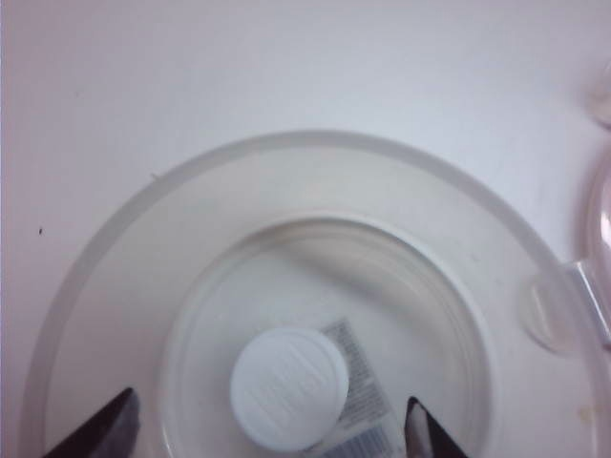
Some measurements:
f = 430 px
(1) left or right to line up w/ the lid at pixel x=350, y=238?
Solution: Right
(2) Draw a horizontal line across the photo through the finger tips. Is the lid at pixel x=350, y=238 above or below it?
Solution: Above
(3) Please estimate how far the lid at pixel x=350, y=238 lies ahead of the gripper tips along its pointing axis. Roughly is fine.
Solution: 10 centimeters
